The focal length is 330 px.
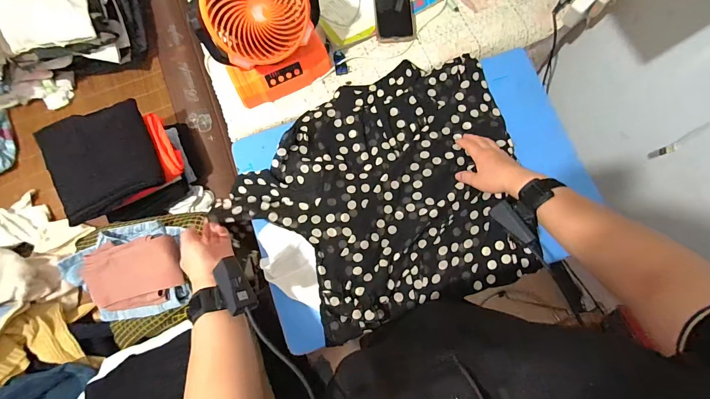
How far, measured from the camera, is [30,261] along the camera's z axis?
86.5cm

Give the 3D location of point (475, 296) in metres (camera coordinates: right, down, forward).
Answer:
(0.509, 0.409, 1.377)

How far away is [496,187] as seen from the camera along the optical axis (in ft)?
1.598

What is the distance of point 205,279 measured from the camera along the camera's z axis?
1.405 ft

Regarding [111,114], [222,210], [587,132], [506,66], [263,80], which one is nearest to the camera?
[222,210]

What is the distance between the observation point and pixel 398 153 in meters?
0.602

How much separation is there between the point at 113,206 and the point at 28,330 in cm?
36.6

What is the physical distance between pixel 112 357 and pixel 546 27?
117.1 centimetres

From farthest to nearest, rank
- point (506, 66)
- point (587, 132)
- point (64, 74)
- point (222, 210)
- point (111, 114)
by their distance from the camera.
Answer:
1. point (64, 74)
2. point (587, 132)
3. point (111, 114)
4. point (506, 66)
5. point (222, 210)

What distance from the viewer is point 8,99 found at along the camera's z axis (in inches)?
39.57

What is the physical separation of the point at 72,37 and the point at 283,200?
79.4 cm

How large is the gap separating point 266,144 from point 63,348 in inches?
28.95

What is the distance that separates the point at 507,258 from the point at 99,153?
2.999 ft

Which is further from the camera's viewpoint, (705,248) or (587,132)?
(587,132)

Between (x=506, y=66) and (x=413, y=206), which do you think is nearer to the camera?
(x=413, y=206)

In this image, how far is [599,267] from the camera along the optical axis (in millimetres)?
362

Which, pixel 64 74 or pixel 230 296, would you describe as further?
pixel 64 74

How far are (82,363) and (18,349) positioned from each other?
0.137 m

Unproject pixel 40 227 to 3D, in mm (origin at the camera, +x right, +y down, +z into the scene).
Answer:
(-915, 83, 946)

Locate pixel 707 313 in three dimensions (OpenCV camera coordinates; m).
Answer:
(0.249, 0.080, 0.230)

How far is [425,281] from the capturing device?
549 millimetres

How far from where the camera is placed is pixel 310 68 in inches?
24.72

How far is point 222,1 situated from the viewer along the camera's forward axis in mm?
465
